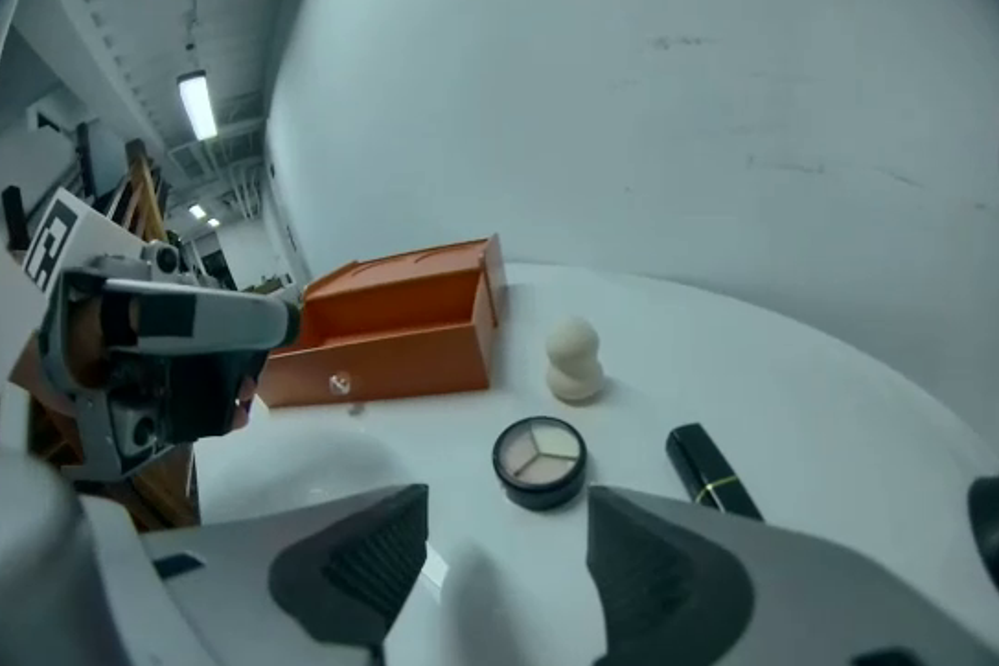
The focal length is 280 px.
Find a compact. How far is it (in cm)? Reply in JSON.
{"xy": [538, 462], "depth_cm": 12.8}
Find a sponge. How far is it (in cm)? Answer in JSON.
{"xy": [574, 357], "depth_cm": 16.4}
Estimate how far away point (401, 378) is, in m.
0.202
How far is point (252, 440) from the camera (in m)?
0.187
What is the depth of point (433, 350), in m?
0.187
